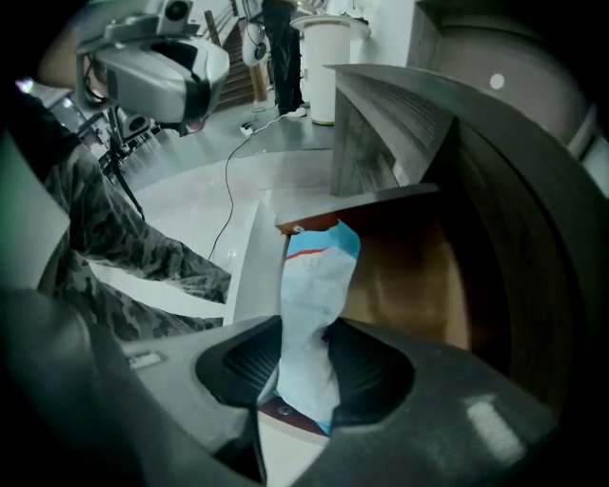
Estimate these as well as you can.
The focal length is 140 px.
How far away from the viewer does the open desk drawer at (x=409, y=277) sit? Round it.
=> Approximately 0.12 m.
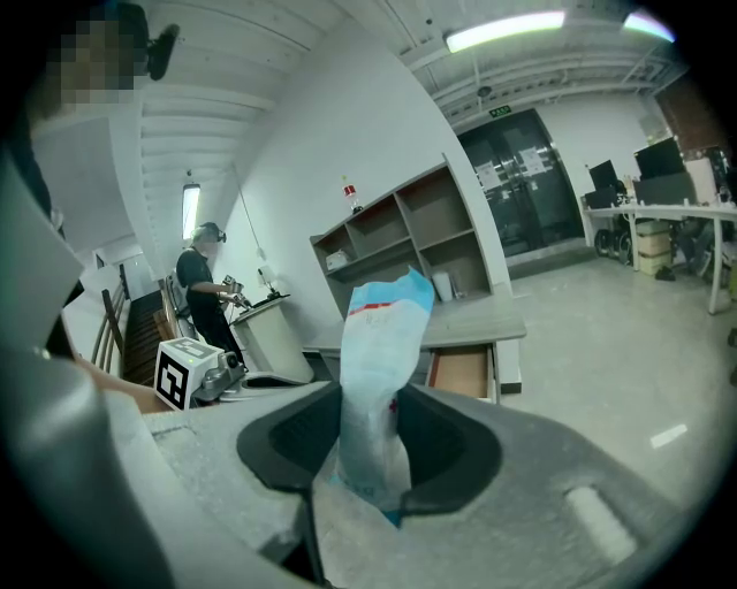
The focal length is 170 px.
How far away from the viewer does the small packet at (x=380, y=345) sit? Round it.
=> Approximately 0.09 m.
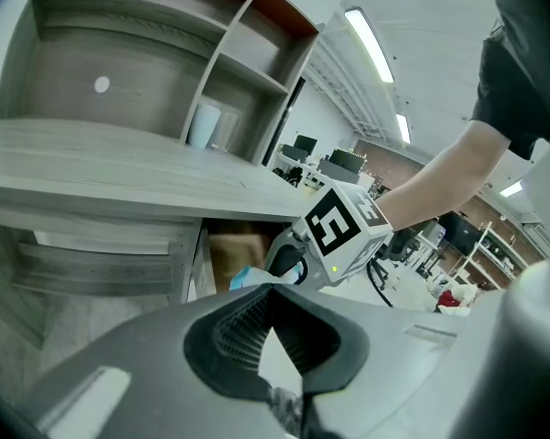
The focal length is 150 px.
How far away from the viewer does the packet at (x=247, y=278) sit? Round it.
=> Approximately 0.21 m.
